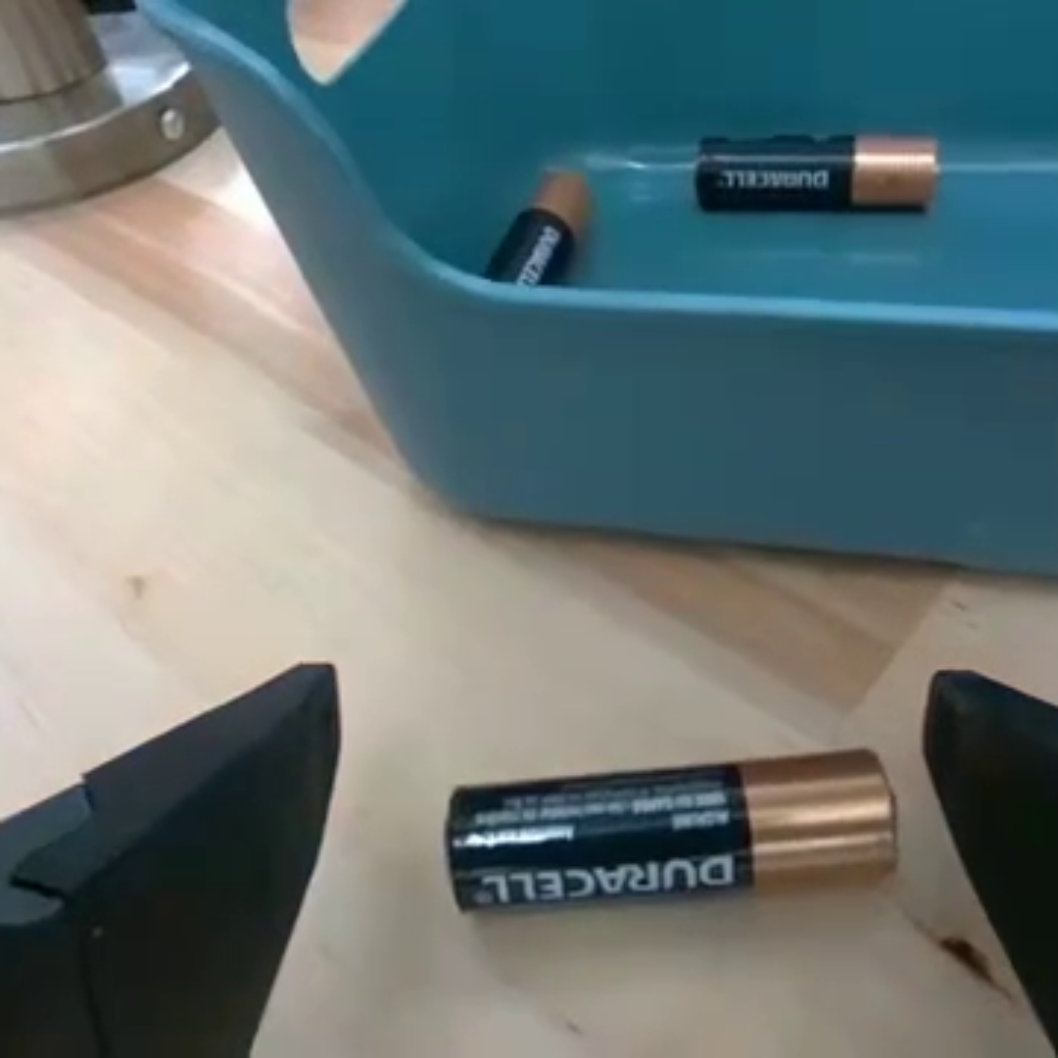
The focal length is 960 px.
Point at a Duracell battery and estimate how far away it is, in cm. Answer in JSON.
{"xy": [777, 824], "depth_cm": 9.9}
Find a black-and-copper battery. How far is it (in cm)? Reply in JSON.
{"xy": [533, 251], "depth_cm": 17.2}
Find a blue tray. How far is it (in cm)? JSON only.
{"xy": [944, 386], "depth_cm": 10.2}
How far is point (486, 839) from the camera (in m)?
0.10
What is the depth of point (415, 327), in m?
0.11
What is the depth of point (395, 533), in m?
0.14
